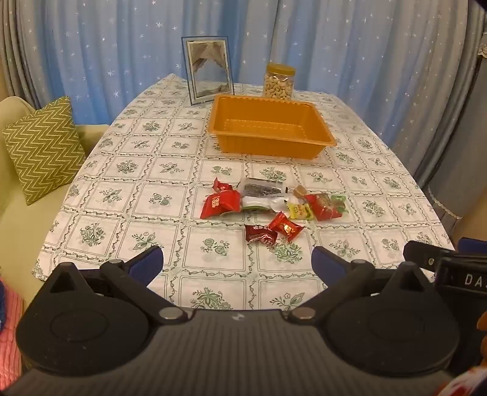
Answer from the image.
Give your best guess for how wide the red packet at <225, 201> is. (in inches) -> 1.3
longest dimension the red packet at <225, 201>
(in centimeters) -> 6.0
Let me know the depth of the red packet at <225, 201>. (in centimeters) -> 33.5
